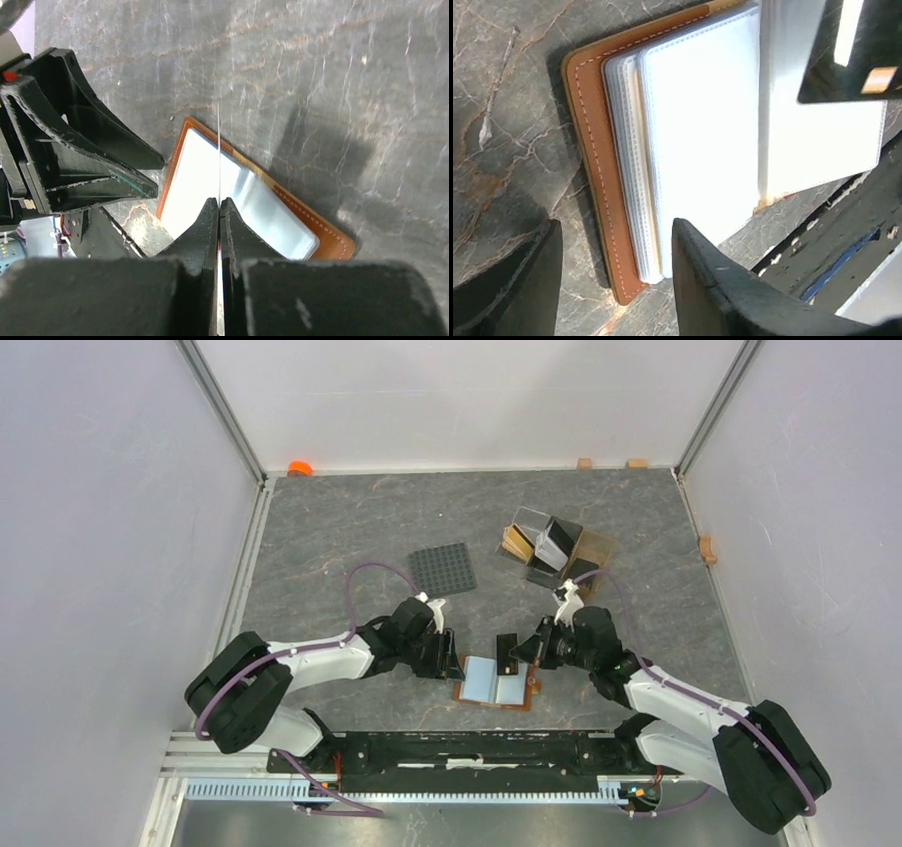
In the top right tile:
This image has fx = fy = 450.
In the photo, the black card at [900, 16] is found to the right of the gripper.
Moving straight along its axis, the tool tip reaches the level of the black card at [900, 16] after 44 millimetres.
